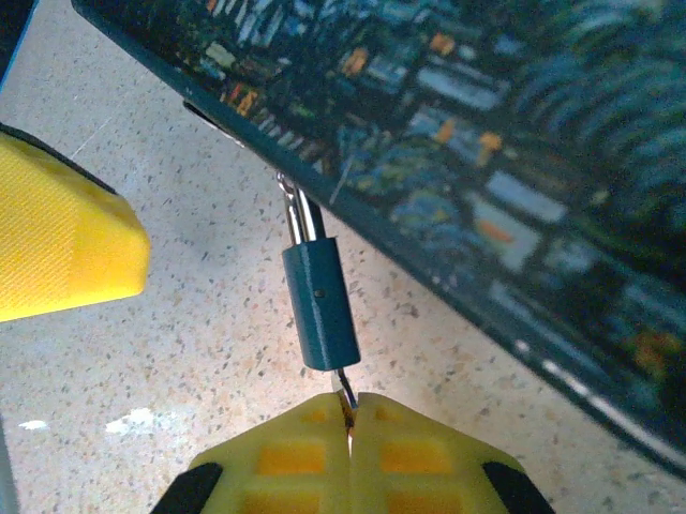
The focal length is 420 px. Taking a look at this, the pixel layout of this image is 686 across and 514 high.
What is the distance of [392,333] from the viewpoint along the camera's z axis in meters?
0.12

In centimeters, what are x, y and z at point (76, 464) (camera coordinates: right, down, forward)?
(-13.2, 10.0, 20.5)

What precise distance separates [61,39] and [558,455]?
471 millimetres

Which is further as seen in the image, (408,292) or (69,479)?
(69,479)

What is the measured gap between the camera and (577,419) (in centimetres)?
8.9

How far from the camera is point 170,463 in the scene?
164 millimetres

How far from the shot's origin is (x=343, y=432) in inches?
2.89

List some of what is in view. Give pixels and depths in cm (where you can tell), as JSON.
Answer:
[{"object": "bright shackle", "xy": [302, 220], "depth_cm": 8.0}, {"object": "box", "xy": [482, 161]}, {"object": "padlock", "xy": [319, 305], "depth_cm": 7.7}, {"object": "key", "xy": [344, 392], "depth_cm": 8.8}, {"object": "speckled table", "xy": [161, 353], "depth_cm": 18.3}]

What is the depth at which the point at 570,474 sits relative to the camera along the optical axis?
8.8 centimetres

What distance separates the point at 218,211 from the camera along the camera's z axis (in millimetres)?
179

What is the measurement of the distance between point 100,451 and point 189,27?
0.652 ft

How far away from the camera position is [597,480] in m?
0.09

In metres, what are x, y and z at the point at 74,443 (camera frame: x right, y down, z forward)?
(-0.137, 0.092, 0.210)

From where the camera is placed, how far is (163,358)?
0.593 feet

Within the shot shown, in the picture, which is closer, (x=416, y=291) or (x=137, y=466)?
(x=416, y=291)

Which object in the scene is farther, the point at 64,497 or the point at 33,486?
the point at 33,486

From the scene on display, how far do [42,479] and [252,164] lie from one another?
20.5cm

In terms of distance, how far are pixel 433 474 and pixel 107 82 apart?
0.32 m
